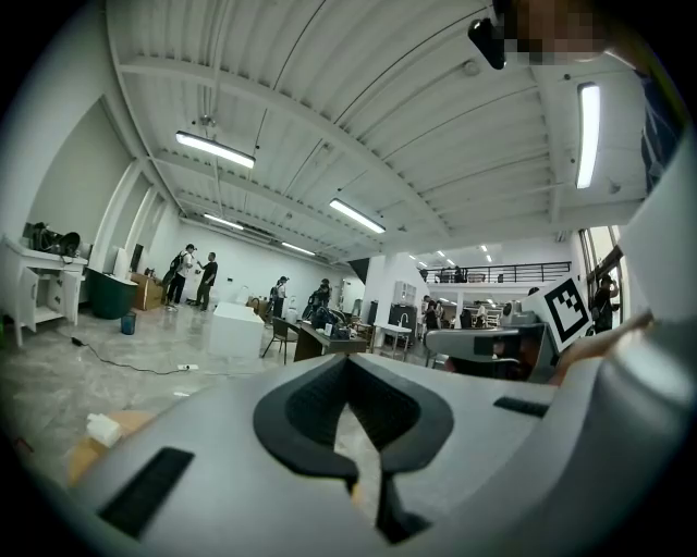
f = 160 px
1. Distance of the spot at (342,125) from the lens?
The distance from the camera to the spot at (342,125) is 1.406 m.
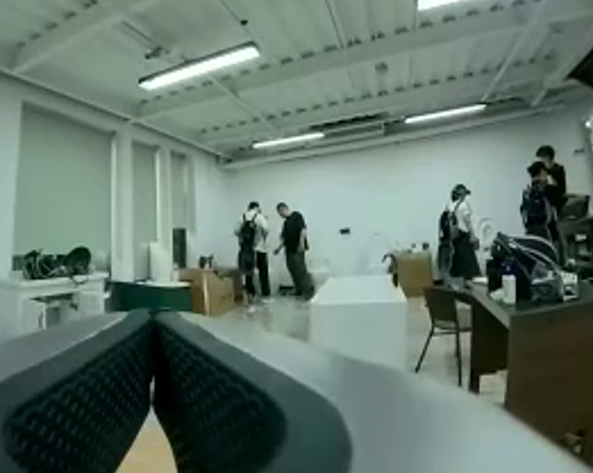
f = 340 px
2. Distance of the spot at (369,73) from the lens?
The distance from the camera to the spot at (369,73) is 4.072 m.
